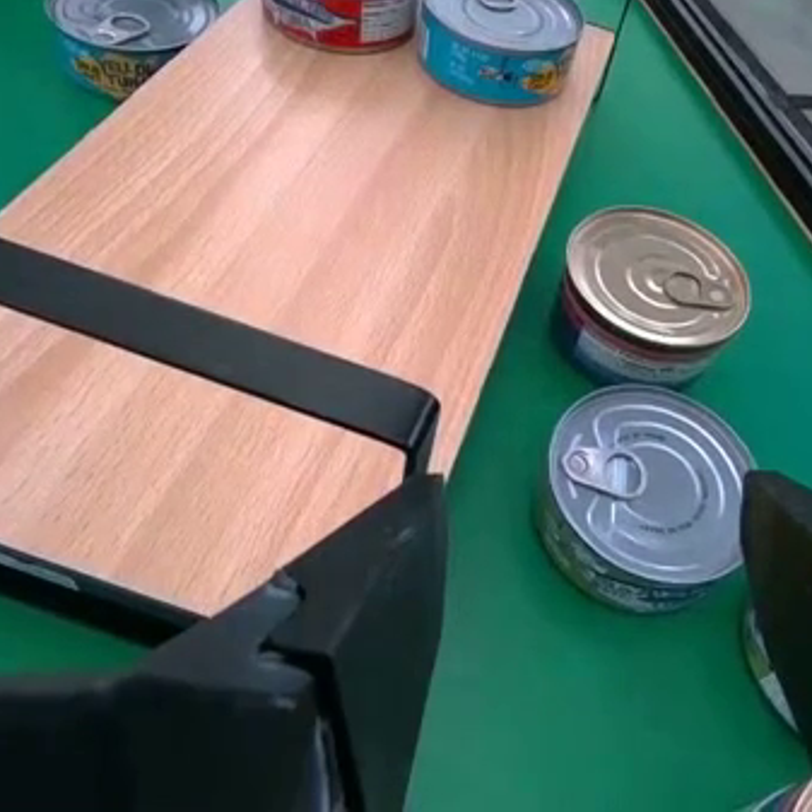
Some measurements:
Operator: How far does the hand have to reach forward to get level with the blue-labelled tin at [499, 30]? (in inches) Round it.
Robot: About 13 inches.
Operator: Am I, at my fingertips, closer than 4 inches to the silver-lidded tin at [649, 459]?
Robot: No
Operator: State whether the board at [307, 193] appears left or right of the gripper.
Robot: The answer is left.
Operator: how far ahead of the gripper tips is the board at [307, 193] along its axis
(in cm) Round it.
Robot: 25 centimeters.
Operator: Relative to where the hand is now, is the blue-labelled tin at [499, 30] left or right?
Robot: Hmm, left.
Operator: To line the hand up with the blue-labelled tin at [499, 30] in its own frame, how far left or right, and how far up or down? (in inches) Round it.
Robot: It's 1 inch to the left and 3 inches up.
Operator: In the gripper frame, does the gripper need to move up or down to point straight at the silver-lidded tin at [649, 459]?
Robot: In the gripper's frame, pointing straight at the silver-lidded tin at [649, 459] requires the gripper to move down.
